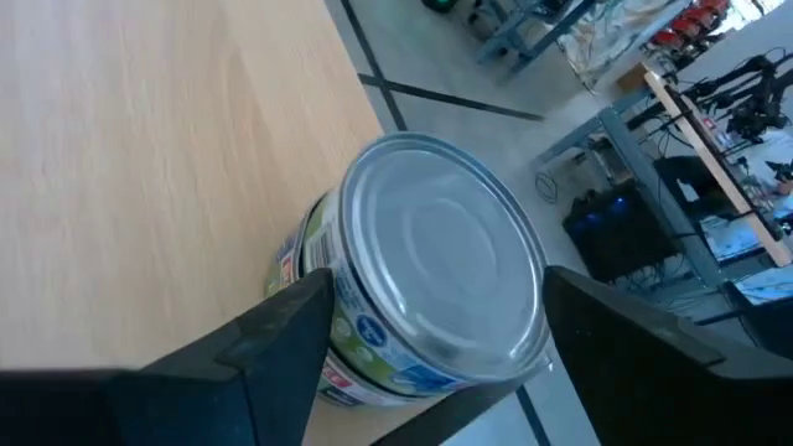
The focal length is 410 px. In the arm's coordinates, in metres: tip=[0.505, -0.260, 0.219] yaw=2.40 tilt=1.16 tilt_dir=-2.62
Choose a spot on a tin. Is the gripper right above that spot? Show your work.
Tin: pixel (421, 297)
Going straight down, the gripper lands at: (438, 292)
Gap right in the image ~ -0.006 m
Gap up in the image ~ -0.003 m
Image right, in the arm's axes = (cos(yaw), sin(yaw)) = (cos(2.40), sin(2.40)) = (-0.737, 0.675)
Image up, in the arm's axes = (-sin(yaw), cos(yaw)) = (-0.675, -0.737)
Move = gap right * image right + gap up * image up = -0.006 * (-0.737, 0.675) + (-0.003) * (-0.675, -0.737) = (0.006, -0.002) m
New position = tip + move = (0.505, -0.260) + (0.006, -0.002) = (0.511, -0.262) m
Distance to move = sqrt(0.006**2 + (-0.002)**2) = 0.006 m
Lined up (within 0.02 m)? 0.006 < 0.02, so yes
